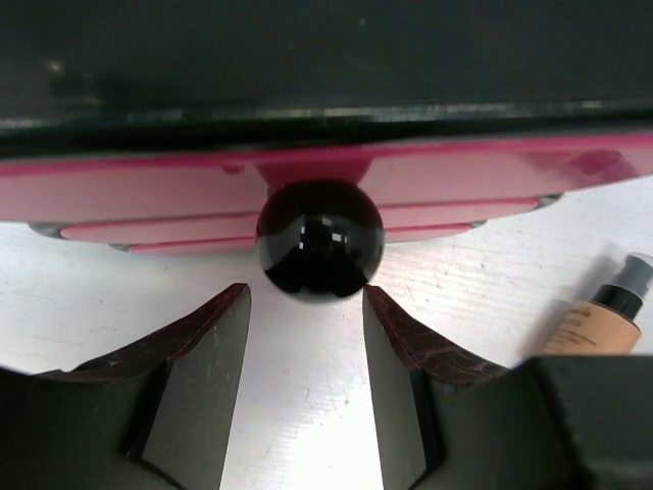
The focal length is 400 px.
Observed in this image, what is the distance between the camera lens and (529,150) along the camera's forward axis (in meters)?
0.08

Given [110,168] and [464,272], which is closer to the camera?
[110,168]

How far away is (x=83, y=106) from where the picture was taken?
2.57 inches

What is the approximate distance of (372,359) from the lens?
0.404 feet

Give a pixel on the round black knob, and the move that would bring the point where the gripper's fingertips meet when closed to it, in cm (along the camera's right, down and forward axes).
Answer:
(319, 240), offset (0.6, -1.9, -5.8)

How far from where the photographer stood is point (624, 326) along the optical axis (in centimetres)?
22.2

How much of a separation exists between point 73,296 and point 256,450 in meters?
0.14

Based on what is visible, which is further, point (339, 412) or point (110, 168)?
point (339, 412)

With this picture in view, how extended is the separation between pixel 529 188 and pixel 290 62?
0.08 meters

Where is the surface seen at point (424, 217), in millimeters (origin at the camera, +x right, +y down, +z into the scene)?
(43, -13, 163)

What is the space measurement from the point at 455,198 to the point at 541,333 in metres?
0.17

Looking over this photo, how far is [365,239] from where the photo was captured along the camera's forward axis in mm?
95

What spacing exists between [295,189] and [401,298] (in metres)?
0.17

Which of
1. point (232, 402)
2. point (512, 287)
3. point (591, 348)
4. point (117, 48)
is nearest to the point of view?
point (117, 48)

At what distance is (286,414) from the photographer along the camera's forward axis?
0.24m

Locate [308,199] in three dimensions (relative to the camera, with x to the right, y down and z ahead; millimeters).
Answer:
(-2, -11, 92)

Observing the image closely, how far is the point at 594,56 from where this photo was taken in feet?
0.23

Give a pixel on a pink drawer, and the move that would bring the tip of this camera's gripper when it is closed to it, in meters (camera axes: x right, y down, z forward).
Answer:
(122,189), offset (-0.039, -0.030, -0.060)

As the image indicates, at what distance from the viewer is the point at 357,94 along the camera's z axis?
0.07m
